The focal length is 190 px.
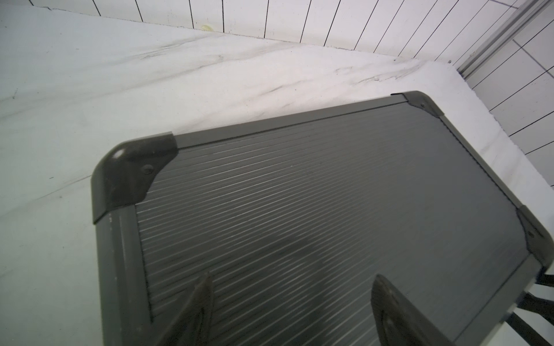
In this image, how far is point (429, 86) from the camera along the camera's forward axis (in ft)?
1.442

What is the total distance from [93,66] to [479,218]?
47.6 cm

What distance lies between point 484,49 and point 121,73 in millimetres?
825

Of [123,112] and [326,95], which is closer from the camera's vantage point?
[123,112]

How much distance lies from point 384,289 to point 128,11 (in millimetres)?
463

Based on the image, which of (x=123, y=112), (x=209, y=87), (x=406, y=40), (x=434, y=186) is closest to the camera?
(x=434, y=186)

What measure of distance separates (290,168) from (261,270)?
0.258 feet

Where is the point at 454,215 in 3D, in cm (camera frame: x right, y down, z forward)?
(16.4, 3.9, 18.5)

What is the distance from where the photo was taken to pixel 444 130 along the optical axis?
12.54 inches

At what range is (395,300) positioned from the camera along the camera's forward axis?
0.246 ft

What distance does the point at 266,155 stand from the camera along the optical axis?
6.82 inches

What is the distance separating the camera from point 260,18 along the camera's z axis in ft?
1.163

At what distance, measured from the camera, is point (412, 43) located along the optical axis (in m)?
0.471

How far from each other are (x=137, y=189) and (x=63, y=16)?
317 mm

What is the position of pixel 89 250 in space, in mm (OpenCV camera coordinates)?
(-163, 62, 163)

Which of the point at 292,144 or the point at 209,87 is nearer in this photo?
the point at 292,144

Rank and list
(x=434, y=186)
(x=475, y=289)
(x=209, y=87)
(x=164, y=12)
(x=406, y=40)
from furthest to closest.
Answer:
(x=406, y=40), (x=164, y=12), (x=209, y=87), (x=434, y=186), (x=475, y=289)

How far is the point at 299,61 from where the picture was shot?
0.365 m

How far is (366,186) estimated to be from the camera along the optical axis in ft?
0.574

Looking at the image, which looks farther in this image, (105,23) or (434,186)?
(105,23)

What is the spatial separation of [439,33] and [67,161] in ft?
2.350

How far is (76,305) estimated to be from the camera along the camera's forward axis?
0.148m

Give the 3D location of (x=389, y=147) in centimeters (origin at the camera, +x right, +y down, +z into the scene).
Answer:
(12.1, -2.6, 21.9)
